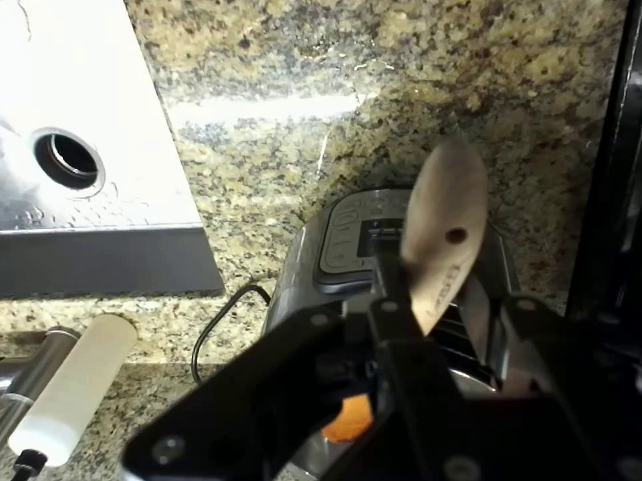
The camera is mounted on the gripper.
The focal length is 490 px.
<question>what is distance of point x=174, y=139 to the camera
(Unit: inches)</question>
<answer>19.1 inches</answer>
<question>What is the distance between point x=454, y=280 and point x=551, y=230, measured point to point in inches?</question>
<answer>15.1 inches</answer>
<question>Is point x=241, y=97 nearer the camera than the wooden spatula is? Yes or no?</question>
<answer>no</answer>
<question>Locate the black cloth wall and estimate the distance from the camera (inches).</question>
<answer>not in frame</answer>
